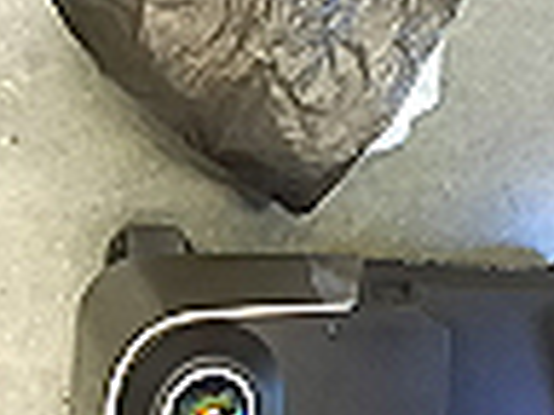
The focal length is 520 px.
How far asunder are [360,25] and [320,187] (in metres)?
0.14

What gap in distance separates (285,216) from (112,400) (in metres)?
0.35

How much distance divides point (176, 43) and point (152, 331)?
0.22 metres

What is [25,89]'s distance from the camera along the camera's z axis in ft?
1.79

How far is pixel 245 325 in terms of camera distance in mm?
332

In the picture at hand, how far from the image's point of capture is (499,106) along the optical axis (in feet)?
2.35

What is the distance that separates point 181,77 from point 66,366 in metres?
0.35

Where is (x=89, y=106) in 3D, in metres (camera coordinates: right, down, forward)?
(-0.192, -0.104, 0.562)

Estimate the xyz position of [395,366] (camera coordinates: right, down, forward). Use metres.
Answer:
(0.085, 0.114, 0.367)

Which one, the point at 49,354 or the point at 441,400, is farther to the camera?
the point at 49,354

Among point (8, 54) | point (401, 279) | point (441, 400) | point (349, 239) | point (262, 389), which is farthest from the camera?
point (349, 239)

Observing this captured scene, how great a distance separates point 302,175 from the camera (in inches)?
18.26

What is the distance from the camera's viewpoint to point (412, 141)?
67.5cm

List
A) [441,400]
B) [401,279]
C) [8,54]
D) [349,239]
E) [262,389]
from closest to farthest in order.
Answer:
[262,389] < [441,400] < [401,279] < [8,54] < [349,239]

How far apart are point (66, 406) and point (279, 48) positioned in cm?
44.1

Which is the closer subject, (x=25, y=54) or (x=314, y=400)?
(x=314, y=400)

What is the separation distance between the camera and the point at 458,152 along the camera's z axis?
69.8cm

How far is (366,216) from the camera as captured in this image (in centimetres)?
65.8

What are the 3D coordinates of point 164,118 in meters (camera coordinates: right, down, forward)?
(-0.096, -0.077, 0.467)

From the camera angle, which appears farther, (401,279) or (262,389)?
(401,279)

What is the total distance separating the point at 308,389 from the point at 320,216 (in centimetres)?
31.4

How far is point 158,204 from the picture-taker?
584 millimetres

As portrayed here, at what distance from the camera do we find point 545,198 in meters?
0.76
